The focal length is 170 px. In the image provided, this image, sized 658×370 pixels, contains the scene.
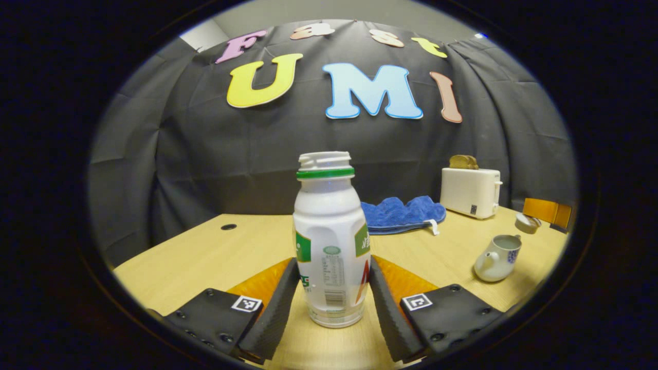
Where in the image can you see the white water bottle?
(331,241)

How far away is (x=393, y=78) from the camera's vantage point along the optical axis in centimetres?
50.7

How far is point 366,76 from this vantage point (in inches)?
20.21

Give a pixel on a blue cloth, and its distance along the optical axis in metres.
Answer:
(403, 213), 0.427 metres

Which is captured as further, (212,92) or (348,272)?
(212,92)

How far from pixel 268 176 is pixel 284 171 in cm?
6.7

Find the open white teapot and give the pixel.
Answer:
(496, 257)

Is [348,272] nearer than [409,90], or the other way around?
[348,272]

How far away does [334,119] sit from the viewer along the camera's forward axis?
0.55m

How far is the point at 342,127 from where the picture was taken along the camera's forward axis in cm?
54.9

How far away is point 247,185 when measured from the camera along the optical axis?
1.936 ft

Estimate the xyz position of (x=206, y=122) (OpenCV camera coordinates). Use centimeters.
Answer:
(-58.1, -34.7, 54.9)

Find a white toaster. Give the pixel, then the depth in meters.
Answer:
(472, 191), 0.383 meters

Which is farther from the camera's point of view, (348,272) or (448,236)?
(448,236)

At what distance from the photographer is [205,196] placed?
1.982ft

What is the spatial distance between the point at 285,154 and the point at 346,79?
419 mm

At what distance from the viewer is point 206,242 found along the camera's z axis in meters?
0.34

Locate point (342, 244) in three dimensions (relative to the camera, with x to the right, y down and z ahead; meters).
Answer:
(0.007, 0.038, 0.092)

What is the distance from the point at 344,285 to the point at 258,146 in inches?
23.98

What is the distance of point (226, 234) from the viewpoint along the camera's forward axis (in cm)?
41.5

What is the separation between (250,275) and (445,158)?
0.76m

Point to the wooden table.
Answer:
[216,252]
